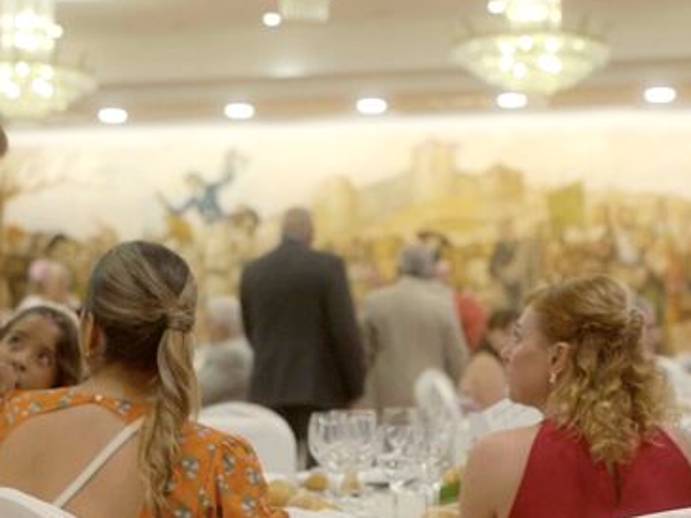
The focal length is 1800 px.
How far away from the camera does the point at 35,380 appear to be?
465 centimetres

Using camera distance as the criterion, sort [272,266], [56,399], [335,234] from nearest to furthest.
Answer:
[56,399], [272,266], [335,234]

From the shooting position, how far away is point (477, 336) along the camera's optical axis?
13411 millimetres

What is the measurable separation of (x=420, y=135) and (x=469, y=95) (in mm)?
1206

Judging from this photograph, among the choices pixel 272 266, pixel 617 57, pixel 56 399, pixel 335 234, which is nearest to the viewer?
pixel 56 399

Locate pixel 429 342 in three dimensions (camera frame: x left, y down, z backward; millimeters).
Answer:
(-519, 513, -11058)

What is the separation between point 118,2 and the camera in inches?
513

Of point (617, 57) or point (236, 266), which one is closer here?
point (617, 57)

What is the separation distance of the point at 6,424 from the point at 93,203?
13085mm

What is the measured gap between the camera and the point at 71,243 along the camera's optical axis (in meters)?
16.5

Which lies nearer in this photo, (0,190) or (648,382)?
(648,382)

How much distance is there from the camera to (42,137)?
16.6m

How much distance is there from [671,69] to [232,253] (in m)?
4.50

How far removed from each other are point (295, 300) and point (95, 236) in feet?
21.1

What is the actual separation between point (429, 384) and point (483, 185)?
5.92 metres

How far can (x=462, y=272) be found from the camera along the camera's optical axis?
50.1 ft

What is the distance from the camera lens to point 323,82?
46.7 ft

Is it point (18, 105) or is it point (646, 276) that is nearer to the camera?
point (18, 105)

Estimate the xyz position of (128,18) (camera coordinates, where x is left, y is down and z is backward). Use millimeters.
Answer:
(1641, -1824, -13741)

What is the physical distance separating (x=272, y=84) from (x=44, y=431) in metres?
11.1

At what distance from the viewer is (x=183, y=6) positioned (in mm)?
13232

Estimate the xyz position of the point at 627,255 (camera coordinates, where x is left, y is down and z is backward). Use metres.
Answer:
(-2.34, -0.03, -14.86)

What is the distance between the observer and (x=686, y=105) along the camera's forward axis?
1474 cm
